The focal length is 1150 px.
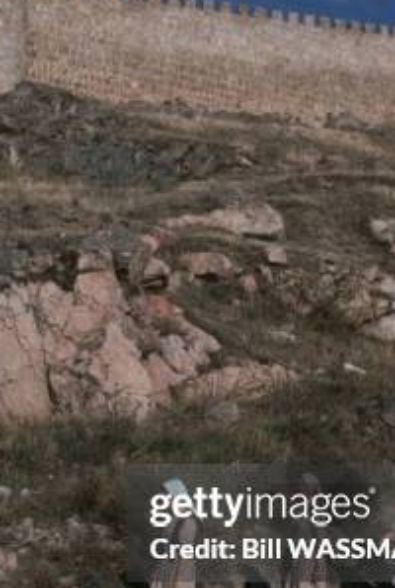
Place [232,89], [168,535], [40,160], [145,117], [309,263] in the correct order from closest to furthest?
[168,535]
[309,263]
[40,160]
[145,117]
[232,89]

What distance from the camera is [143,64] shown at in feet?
126

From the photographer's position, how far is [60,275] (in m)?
15.2

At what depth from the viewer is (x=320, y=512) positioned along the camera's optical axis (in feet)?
36.4

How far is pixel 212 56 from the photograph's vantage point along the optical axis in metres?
40.0

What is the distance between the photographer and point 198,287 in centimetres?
1768

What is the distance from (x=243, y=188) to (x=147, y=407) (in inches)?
438

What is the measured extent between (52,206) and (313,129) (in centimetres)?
1788

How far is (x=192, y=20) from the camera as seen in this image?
39.8 metres

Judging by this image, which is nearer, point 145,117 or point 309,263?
point 309,263

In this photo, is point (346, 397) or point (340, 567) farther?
point (346, 397)

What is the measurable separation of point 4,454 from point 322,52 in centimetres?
3326

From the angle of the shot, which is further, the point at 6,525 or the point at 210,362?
the point at 210,362

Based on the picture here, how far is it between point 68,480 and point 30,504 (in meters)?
0.57

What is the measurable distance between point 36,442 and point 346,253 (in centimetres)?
946

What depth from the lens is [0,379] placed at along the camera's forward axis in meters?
13.2

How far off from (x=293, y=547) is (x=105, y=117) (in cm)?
2384

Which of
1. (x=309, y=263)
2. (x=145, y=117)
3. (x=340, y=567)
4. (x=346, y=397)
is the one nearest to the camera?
(x=340, y=567)

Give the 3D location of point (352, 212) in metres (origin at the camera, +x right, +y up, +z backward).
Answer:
(3.08, 1.63, -22.81)

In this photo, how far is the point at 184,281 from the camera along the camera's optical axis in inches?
695

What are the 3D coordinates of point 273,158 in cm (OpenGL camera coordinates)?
(194, 345, -2933)

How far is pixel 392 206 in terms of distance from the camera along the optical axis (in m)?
23.7

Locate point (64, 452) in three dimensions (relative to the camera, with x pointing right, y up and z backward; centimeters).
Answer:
(-141, -168, -1214)
